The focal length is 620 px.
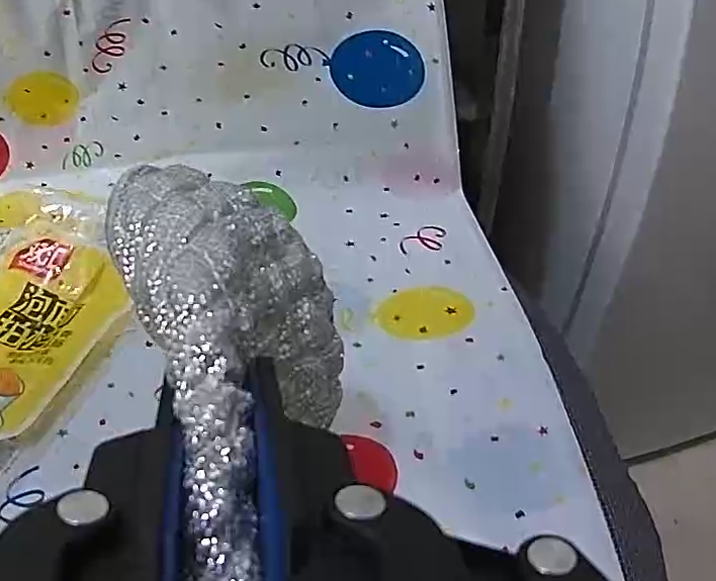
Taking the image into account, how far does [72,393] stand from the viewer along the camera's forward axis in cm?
24.6

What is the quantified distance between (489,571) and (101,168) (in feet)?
1.183

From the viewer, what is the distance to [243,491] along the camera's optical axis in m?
0.086

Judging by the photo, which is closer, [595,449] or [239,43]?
[595,449]

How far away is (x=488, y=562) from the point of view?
0.242 ft

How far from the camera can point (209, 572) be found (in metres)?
0.078

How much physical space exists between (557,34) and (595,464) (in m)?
0.434

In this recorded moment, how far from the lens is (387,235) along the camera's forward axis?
0.338 meters

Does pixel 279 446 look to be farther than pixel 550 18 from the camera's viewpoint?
No

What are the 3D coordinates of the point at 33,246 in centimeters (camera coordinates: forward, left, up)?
(31.5, 18.0, 2.3)

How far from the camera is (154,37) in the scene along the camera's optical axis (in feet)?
1.077

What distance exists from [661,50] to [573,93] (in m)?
0.137

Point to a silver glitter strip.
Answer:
(233, 265)

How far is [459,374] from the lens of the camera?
0.258 meters

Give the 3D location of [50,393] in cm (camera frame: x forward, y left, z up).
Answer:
(24.4, 13.0, -4.7)

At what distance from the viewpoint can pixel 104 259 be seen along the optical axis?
1.021 ft

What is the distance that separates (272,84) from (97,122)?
11.2 centimetres

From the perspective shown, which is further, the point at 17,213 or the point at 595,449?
the point at 17,213
